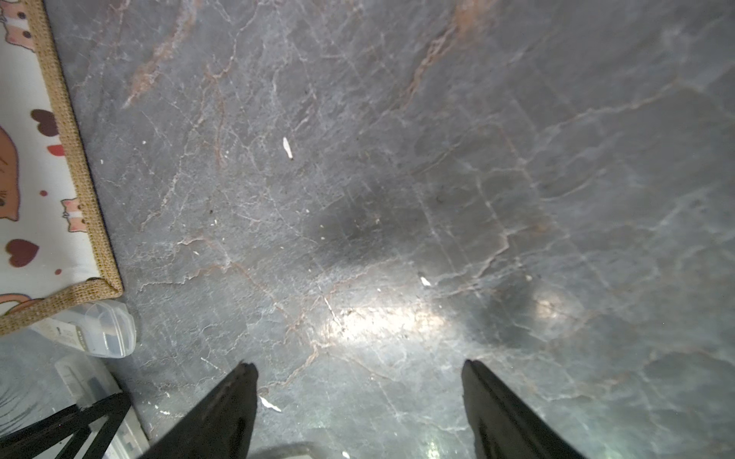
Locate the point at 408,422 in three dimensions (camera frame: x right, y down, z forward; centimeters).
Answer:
(2.4, 9.1, 13.0)

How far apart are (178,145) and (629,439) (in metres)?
0.234

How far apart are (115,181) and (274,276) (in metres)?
0.128

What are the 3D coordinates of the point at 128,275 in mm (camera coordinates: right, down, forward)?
(-169, 32, 188)

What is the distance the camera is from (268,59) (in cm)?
11.0

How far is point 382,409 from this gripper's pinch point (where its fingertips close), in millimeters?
54

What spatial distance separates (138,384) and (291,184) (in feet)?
0.788

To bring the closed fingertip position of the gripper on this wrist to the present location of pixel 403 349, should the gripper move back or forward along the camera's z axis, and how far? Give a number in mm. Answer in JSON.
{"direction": "forward", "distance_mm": 26}

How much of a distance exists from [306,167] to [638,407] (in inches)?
6.02

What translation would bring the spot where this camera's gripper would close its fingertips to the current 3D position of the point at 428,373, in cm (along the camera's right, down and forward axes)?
(3.1, 1.2, 2.4)

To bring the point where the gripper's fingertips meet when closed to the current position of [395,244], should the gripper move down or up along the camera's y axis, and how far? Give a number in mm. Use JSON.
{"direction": "up", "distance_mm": 44}

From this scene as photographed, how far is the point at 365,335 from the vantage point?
127mm

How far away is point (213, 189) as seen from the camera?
13.9 centimetres

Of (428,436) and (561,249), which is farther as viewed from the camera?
(428,436)

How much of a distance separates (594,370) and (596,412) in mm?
17

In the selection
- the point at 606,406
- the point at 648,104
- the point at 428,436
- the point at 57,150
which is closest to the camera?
the point at 648,104

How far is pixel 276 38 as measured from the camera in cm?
10.7

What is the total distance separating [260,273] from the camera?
0.464 feet

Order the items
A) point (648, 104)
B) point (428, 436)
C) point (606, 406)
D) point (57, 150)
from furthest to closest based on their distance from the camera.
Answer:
1. point (57, 150)
2. point (428, 436)
3. point (606, 406)
4. point (648, 104)

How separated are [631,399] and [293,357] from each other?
0.483 feet

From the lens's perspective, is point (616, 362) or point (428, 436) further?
point (428, 436)

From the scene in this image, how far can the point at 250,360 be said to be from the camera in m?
0.162

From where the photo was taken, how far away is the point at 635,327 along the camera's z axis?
8.7 cm

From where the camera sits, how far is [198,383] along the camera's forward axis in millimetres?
189

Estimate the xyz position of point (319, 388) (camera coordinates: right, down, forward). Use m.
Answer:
(-0.023, 0.084, 0.146)

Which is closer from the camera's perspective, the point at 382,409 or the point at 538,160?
the point at 538,160

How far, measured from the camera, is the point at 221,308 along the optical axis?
160 millimetres
